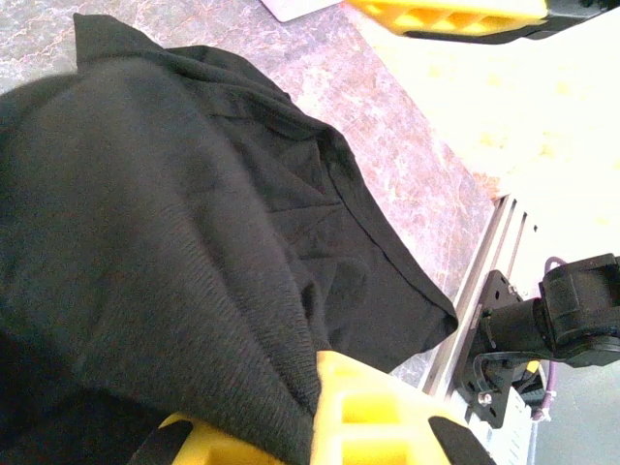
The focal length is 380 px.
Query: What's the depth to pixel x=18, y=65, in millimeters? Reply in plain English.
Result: Along the camera's viewing axis, pixel x=18, y=65 is 254 millimeters out.
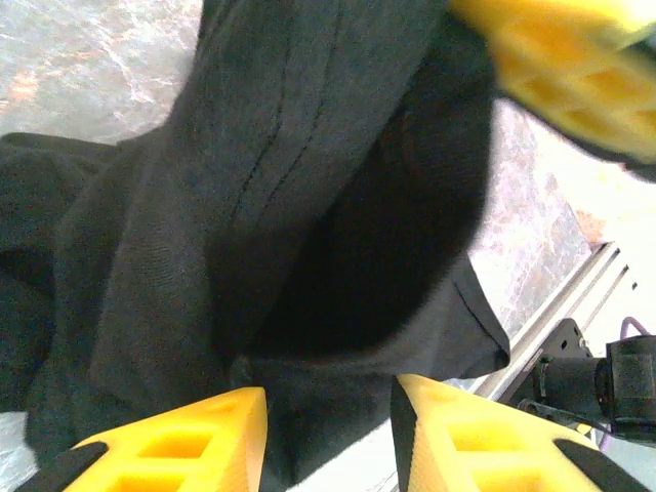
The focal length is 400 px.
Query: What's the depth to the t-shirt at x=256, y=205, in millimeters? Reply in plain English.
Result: Along the camera's viewing axis, the t-shirt at x=256, y=205 is 78 millimeters out.
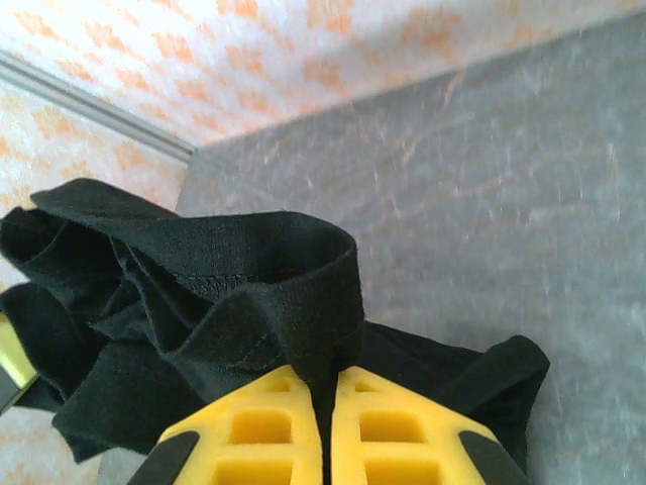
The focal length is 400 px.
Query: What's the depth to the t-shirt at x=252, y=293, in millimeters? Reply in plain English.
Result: Along the camera's viewing axis, the t-shirt at x=252, y=293 is 77 millimeters out.
